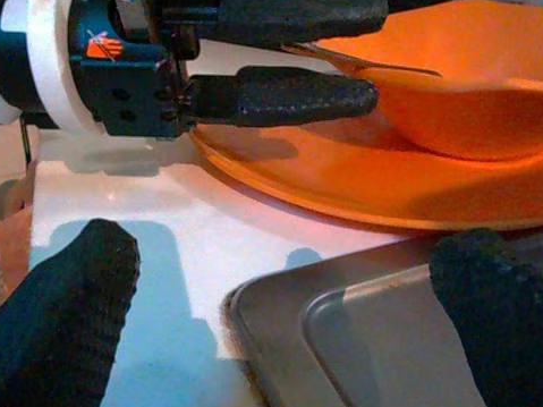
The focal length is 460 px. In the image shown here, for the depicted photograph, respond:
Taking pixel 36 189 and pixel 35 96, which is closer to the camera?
pixel 35 96

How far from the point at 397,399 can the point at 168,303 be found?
0.290 ft

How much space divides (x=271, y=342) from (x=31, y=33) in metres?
0.131

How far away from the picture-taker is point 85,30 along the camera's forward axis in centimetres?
15.4

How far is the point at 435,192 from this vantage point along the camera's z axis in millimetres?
227

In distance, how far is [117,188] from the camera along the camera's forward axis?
0.807ft

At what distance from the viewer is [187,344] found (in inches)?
6.11

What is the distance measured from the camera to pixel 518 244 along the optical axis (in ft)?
0.639

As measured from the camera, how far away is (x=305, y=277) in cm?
17.9

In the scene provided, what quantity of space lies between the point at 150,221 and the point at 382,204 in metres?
0.112

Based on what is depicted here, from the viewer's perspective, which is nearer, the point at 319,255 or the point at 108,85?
the point at 108,85

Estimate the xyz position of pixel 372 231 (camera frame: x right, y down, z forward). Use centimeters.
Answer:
(4.5, 1.3, 20.8)

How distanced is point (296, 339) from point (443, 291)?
66 mm

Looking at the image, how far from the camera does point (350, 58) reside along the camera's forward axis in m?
0.212

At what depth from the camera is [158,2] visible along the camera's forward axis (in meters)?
0.156

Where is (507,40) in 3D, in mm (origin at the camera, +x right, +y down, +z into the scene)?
(159, -110, 311)

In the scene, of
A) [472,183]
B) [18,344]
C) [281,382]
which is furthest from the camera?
[472,183]

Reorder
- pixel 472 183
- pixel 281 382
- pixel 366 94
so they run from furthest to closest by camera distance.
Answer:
1. pixel 472 183
2. pixel 366 94
3. pixel 281 382

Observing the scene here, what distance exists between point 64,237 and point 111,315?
0.466 feet

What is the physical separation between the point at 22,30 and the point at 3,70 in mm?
17

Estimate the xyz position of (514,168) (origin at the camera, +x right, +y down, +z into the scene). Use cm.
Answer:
(12.9, -1.9, 24.6)

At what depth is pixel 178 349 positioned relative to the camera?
0.153 meters

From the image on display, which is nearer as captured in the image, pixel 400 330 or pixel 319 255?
pixel 400 330
